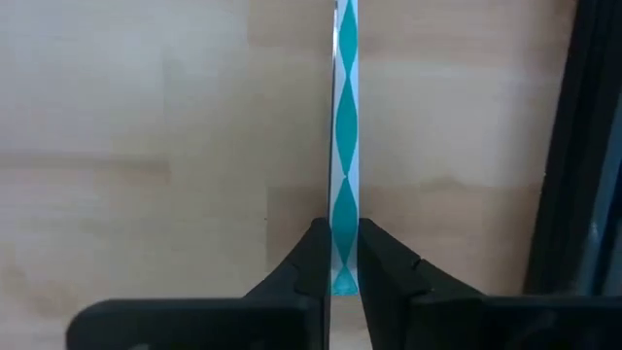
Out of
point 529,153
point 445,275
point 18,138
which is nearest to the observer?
point 445,275

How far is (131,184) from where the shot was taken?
10.6cm

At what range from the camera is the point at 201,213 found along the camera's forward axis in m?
0.111

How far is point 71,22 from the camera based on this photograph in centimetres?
9.4

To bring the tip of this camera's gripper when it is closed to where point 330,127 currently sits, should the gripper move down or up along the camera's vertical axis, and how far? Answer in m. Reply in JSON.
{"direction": "up", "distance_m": 0.036}

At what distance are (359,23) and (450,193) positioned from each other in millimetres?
73

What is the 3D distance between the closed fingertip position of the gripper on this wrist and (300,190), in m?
0.021

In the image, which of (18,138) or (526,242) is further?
(526,242)

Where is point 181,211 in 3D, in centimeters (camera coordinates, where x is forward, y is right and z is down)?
(11.0, -4.6, 1.2)

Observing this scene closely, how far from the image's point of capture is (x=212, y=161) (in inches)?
4.27

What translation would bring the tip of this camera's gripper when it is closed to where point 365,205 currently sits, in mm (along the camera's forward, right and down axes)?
(12, 10, -7)

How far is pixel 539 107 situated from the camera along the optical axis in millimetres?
124

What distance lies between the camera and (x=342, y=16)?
0.098 m

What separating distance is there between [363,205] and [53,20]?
0.116m

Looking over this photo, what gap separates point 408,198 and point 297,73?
0.063 m

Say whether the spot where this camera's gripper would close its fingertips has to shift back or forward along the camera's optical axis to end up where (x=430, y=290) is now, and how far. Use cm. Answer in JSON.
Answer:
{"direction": "back", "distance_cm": 4.9}

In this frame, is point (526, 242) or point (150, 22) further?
point (526, 242)

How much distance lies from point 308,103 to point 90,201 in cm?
8.0

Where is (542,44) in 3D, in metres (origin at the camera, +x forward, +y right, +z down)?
(0.119, 0.088, -0.051)

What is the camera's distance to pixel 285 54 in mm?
105

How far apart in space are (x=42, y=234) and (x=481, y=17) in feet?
0.559

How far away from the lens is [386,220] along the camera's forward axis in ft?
0.405

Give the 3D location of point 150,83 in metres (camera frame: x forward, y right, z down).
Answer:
(0.101, -0.052, -0.030)

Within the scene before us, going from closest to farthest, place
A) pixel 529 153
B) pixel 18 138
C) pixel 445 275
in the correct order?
pixel 445 275
pixel 18 138
pixel 529 153

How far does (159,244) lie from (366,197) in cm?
7.7

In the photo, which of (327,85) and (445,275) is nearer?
(445,275)

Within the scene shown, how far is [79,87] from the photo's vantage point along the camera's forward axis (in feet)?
0.319
